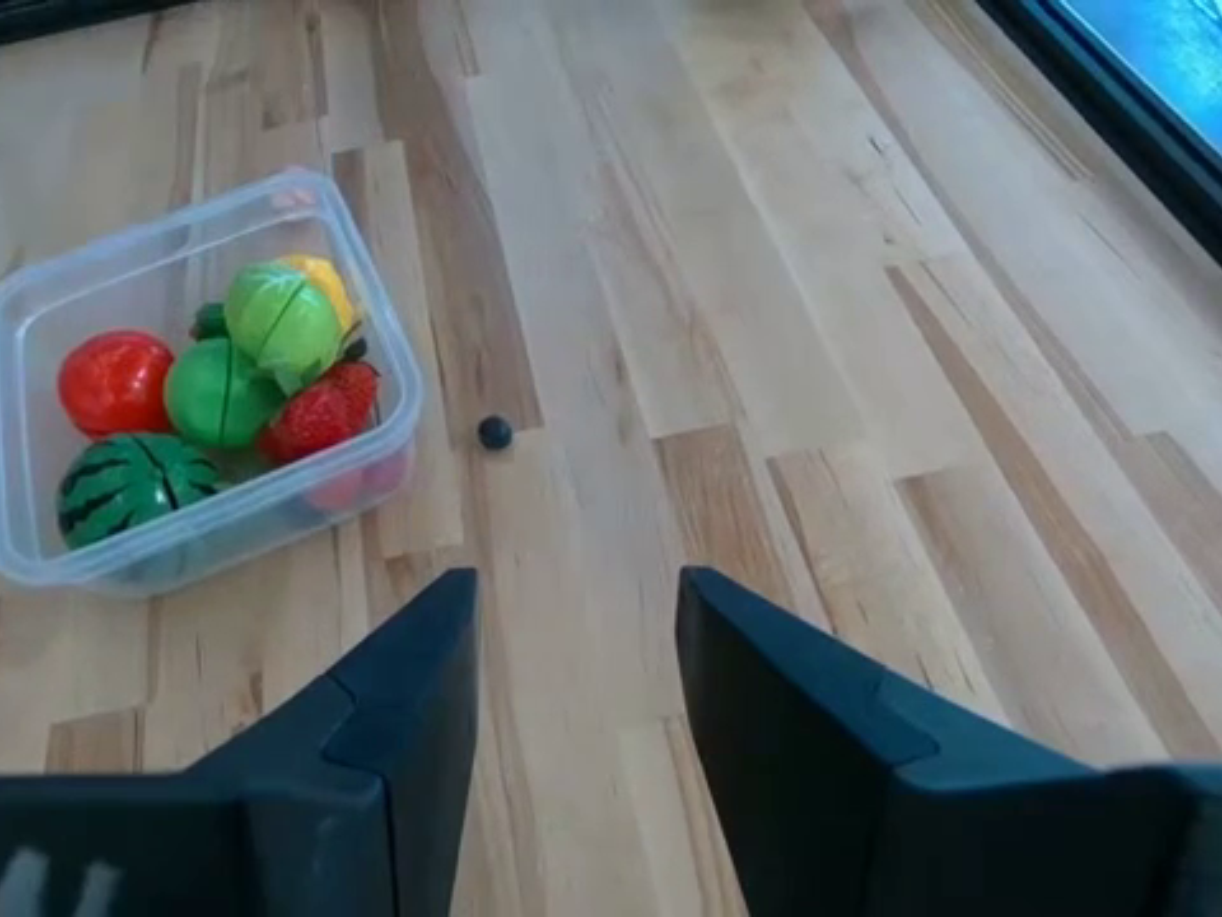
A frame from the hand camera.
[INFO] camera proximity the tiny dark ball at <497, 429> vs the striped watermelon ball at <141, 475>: striped watermelon ball
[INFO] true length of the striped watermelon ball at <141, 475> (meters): 0.057
